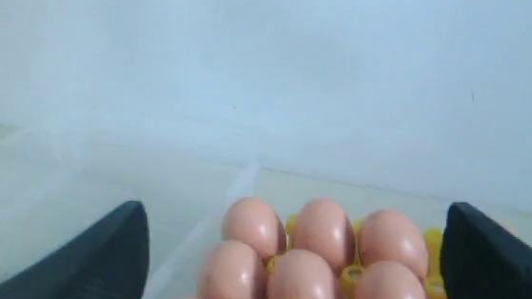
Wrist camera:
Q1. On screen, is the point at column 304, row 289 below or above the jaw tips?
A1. below

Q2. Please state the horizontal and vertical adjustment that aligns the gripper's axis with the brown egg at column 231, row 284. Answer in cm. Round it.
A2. left 4 cm, down 12 cm

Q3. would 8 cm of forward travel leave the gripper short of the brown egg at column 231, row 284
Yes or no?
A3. yes

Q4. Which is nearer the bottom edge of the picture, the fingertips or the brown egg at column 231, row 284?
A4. the brown egg at column 231, row 284

